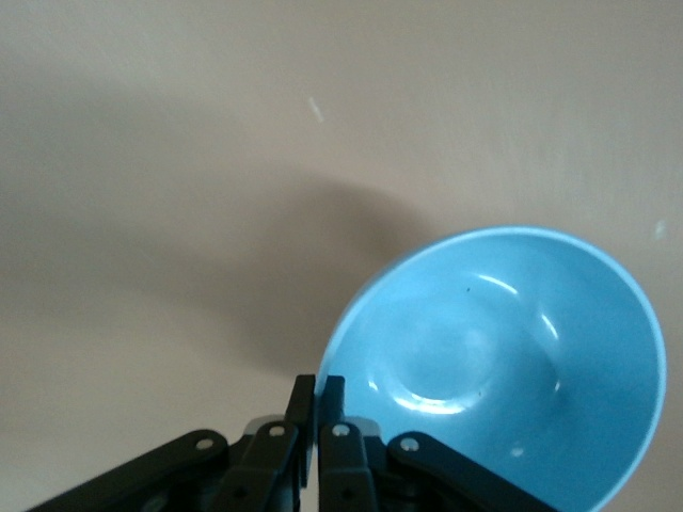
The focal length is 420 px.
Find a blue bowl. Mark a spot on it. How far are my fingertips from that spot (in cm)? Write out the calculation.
Where the fingertips would meet: at (318, 416), depth ≈ 16.4 cm
Blue bowl: at (508, 341), depth ≈ 19.6 cm
Forward = object depth − fingertip depth = 19.6 − 16.4 = 3.2 cm
Right of the fingertips ≈ 8.8 cm
Down from the fingertips ≈ -2.4 cm
Distance = √(forward² + right² + down²) = √(3.2² + 8.8² + (-2.4)²) = 9.7 cm
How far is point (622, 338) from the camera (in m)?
0.168
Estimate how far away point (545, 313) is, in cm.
18.8
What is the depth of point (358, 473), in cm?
9.2
